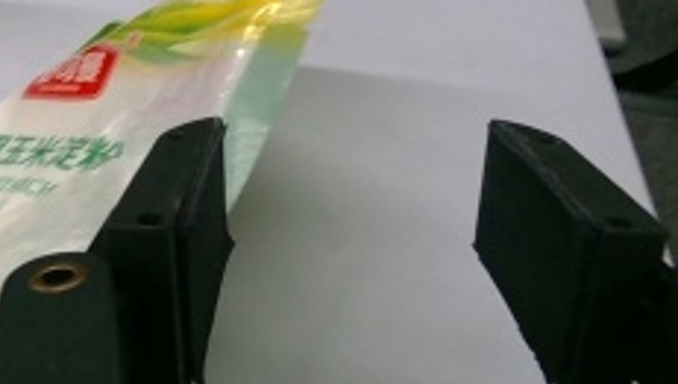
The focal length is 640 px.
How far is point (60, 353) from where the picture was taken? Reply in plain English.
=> It's about 2.2 inches away.
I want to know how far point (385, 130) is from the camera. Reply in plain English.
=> The depth is 9.4 inches.
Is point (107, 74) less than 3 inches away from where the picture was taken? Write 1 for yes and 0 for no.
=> 0
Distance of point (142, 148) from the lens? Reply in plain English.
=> It's about 5.7 inches away.
